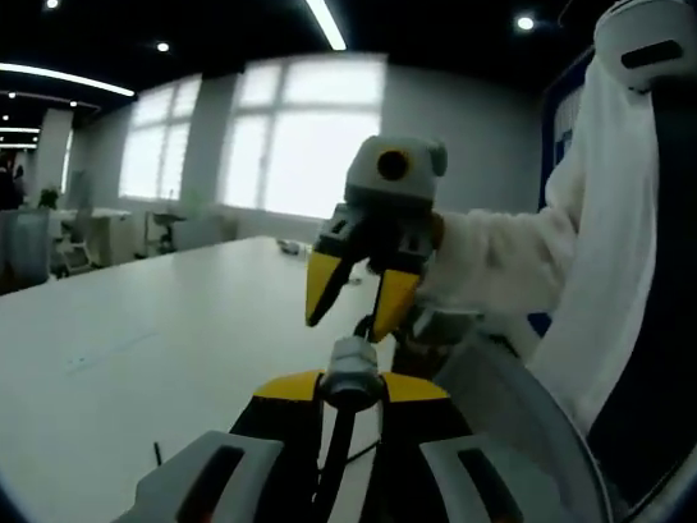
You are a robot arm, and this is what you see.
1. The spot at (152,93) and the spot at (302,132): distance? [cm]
Around 277.4cm.
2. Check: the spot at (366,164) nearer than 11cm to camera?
no
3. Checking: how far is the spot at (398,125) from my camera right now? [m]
2.219m or so.
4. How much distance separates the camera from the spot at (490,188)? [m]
The spot at (490,188) sits about 2.139m away.
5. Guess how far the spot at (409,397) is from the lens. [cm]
It's roughly 8.4cm from the lens.
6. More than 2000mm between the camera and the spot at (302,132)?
yes
